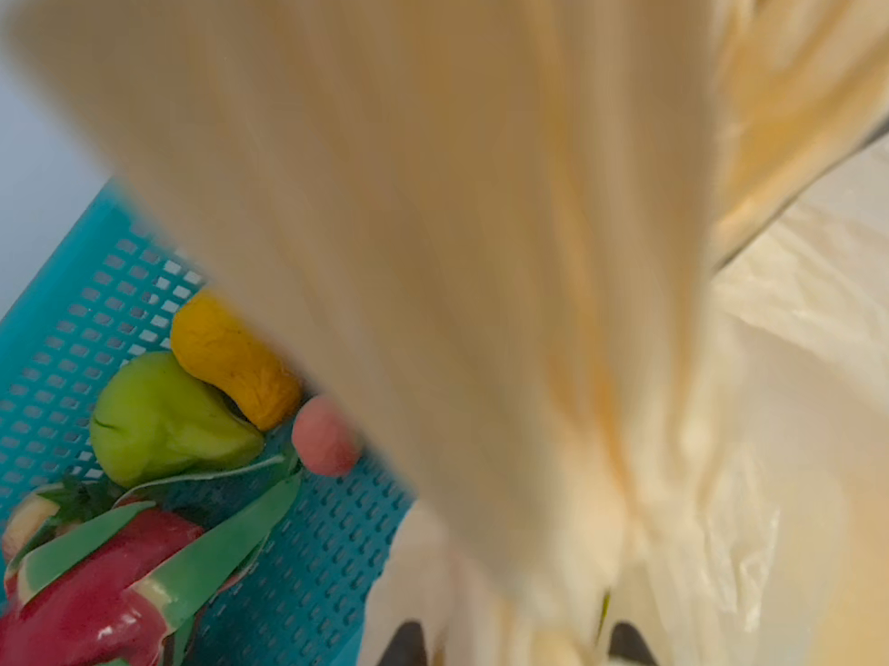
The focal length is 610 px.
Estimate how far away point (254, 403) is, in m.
0.352
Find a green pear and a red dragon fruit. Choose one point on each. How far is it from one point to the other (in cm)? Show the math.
Green pear: at (164, 426), depth: about 33.7 cm
Red dragon fruit: at (84, 646), depth: about 28.8 cm
Gap across the image: about 8.9 cm
Depth gap = 33.7 - 28.8 = 4.9 cm
Distance = sqrt(gap across the image^2 + depth gap^2) = sqrt(8.9^2 + 4.9^2) = 10.2 cm
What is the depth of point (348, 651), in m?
0.225
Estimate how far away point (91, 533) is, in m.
0.304
